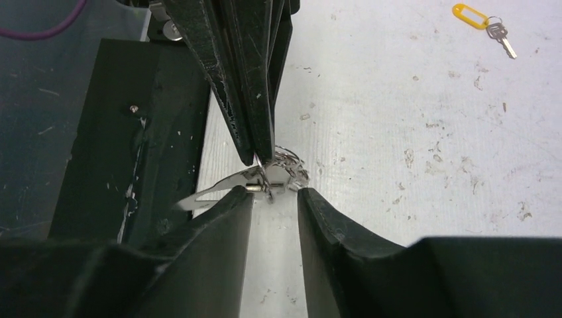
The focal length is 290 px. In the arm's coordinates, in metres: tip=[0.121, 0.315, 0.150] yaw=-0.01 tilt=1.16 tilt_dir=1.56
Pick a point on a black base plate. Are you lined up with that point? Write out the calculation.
Black base plate: pixel (99, 132)
Going straight down, the gripper lands at: (272, 218)
Gap right in the image ≈ -0.187 m
Gap up in the image ≈ 0.089 m
Image right, in the arm's axes = (cos(yaw), sin(yaw)) = (cos(-0.01), sin(-0.01)) = (1.000, -0.010)
Image up, in the arm's axes = (-sin(yaw), cos(yaw)) = (0.010, 1.000)
Move = gap right * image right + gap up * image up = -0.187 * (1.000, -0.010) + 0.089 * (0.010, 1.000) = (-0.186, 0.091) m
Goal = tip + move = (0.121, 0.315) + (-0.186, 0.091) = (-0.065, 0.406) m
Distance to move = sqrt((-0.186)^2 + 0.091^2) = 0.207 m
Lined up (within 0.02 m)? 0.207 >= 0.02, so no
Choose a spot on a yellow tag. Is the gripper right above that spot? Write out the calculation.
Yellow tag: pixel (470, 12)
Going straight down, the gripper lands at: (272, 218)
Gap right in the image ≈ 0.258 m
Gap up in the image ≈ 0.267 m
Image right, in the arm's axes = (cos(yaw), sin(yaw)) = (cos(-0.01), sin(-0.01)) = (1.000, -0.010)
Image up, in the arm's axes = (-sin(yaw), cos(yaw)) = (0.010, 1.000)
Move = gap right * image right + gap up * image up = 0.258 * (1.000, -0.010) + 0.267 * (0.010, 1.000) = (0.261, 0.264) m
Goal = tip + move = (0.121, 0.315) + (0.261, 0.264) = (0.382, 0.579) m
Distance to move = sqrt(0.261^2 + 0.264^2) = 0.371 m
Lined up (within 0.02 m)? 0.371 >= 0.02, so no
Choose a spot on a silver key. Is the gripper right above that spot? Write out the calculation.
Silver key: pixel (502, 38)
Going straight down, the gripper lands at: (272, 218)
Gap right in the image ≈ 0.293 m
Gap up in the image ≈ 0.228 m
Image right, in the arm's axes = (cos(yaw), sin(yaw)) = (cos(-0.01), sin(-0.01)) = (1.000, -0.010)
Image up, in the arm's axes = (-sin(yaw), cos(yaw)) = (0.010, 1.000)
Move = gap right * image right + gap up * image up = 0.293 * (1.000, -0.010) + 0.228 * (0.010, 1.000) = (0.295, 0.225) m
Goal = tip + move = (0.121, 0.315) + (0.295, 0.225) = (0.416, 0.540) m
Distance to move = sqrt(0.295^2 + 0.225^2) = 0.371 m
Lined up (within 0.02 m)? 0.371 >= 0.02, so no
